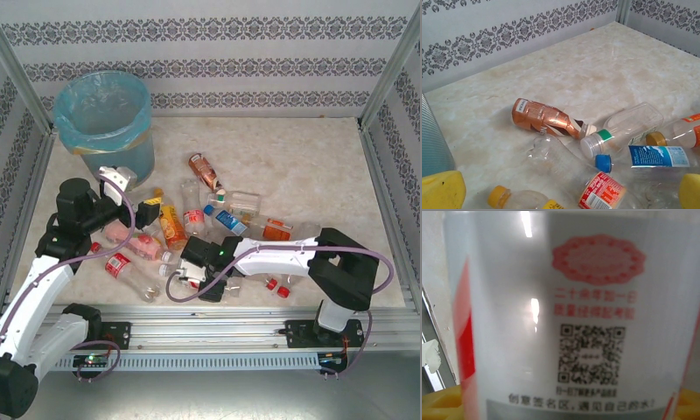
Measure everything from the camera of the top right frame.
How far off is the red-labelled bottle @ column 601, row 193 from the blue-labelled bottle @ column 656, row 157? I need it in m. 0.112 m.
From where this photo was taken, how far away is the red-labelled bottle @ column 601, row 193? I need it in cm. 29.0 cm.
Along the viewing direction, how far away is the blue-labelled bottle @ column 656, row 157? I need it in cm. 33.4 cm.
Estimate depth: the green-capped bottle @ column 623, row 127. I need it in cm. 38.4 cm.
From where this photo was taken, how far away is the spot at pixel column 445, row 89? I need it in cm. 54.3 cm.
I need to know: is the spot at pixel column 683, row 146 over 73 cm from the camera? No.
